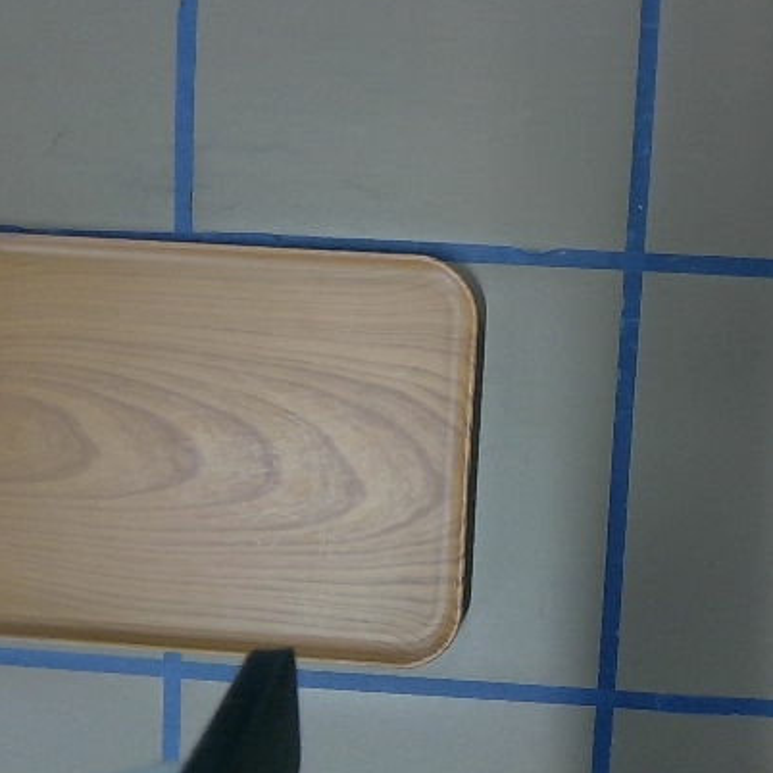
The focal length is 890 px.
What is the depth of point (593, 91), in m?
0.47
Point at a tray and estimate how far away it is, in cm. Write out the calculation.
Location: (177, 443)
Edge pixels: (174, 645), (197, 244)
Apparent size = √((197 - 174)² + (645 - 244)²) = 402 px
Real size ≈ 22.5 cm
Distance = focal length · real size / apparent size = 890 · 22.5 / 402 = 49.8 cm
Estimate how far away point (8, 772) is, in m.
0.51
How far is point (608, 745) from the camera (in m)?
0.50
